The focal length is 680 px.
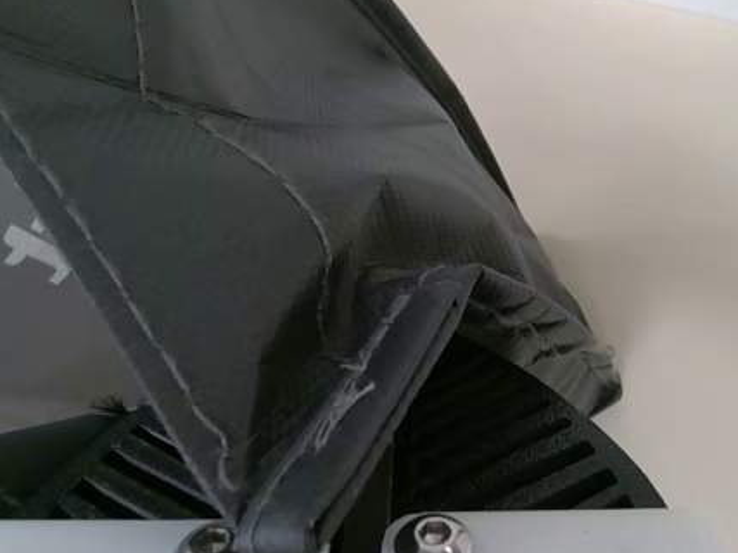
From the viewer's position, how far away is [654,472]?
36.6 cm

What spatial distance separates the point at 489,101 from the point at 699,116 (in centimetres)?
14.9

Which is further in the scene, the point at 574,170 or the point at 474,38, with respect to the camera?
the point at 474,38

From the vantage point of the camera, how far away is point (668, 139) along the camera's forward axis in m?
0.45

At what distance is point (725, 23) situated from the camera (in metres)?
0.47

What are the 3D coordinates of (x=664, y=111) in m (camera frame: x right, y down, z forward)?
(0.204, -0.114, 0.457)

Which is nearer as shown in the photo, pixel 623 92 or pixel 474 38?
pixel 623 92

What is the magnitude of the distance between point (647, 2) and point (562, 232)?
20.1cm

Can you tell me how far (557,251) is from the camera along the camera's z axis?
44.1cm

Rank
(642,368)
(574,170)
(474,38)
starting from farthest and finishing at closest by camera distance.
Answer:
(474,38), (574,170), (642,368)

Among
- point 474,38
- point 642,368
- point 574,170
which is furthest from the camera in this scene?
point 474,38

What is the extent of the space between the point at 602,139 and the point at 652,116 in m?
0.04

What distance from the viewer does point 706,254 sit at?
40.6 centimetres

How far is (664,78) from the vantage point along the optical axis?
468mm

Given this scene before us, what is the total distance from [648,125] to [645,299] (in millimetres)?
130

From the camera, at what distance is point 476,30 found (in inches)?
21.45

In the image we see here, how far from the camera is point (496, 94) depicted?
1.679 feet

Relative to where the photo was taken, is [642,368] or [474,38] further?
[474,38]

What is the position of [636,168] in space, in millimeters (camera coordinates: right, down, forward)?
(180, -73, 447)

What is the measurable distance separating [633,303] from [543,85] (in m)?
0.19

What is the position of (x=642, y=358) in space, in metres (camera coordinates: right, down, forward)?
(0.163, 0.049, 0.394)

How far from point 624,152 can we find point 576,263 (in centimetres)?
8.8

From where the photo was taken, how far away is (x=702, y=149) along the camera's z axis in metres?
0.44
